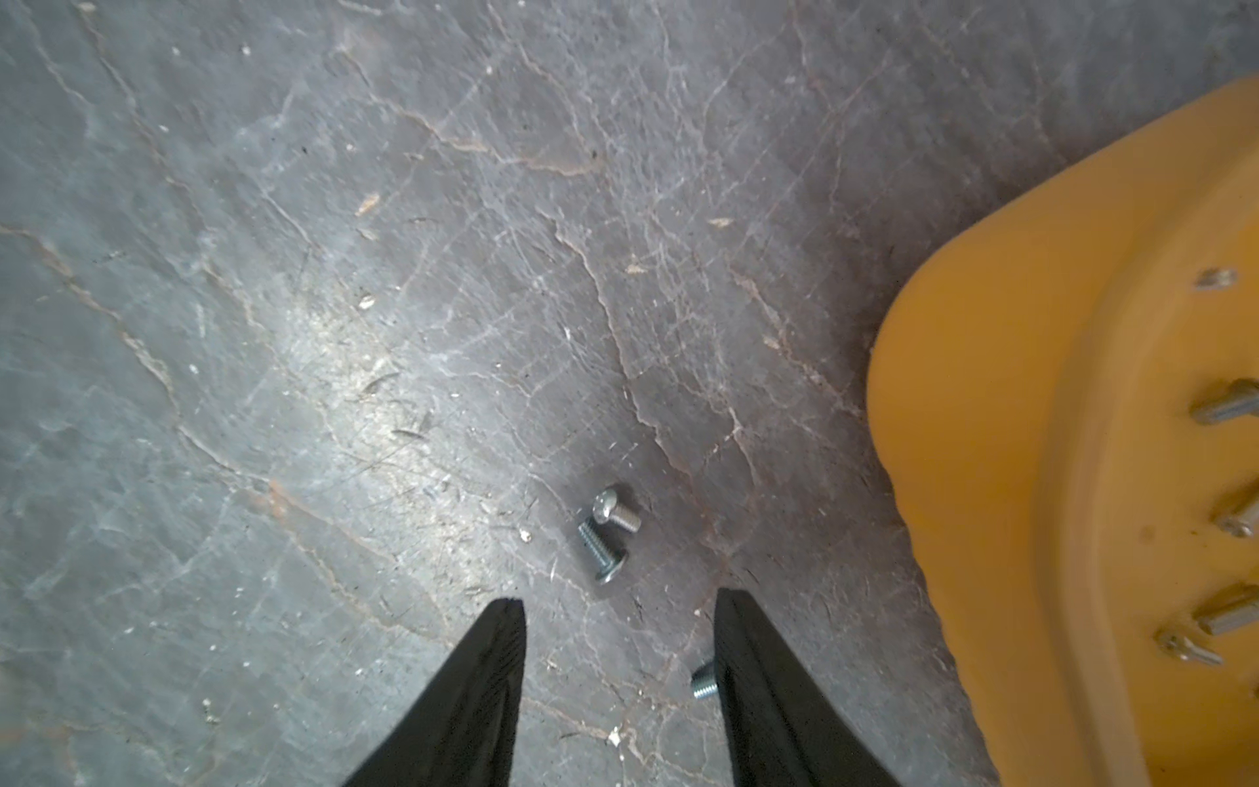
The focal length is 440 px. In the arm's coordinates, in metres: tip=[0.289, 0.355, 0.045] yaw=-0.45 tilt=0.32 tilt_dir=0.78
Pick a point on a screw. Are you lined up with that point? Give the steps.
Screw: pixel (610, 512)
Where the gripper would land: (612, 556)
Gap right in the image ≈ 0.000 m
Gap up in the image ≈ 0.011 m
Image right, in the arm's axes = (cos(yaw), sin(yaw)) = (cos(-0.45), sin(-0.45)) = (0.900, -0.435)
Image up, in the arm's axes = (-sin(yaw), cos(yaw)) = (0.435, 0.900)
Move = gap right * image right + gap up * image up = 0.000 * (0.900, -0.435) + 0.011 * (0.435, 0.900) = (0.005, 0.010) m
Target = tip + move = (0.289, 0.355) + (0.005, 0.010) = (0.294, 0.365) m
Distance to move = sqrt(0.005^2 + 0.010^2) = 0.011 m
Lined up (within 0.02 m)? 0.011 < 0.02, so yes
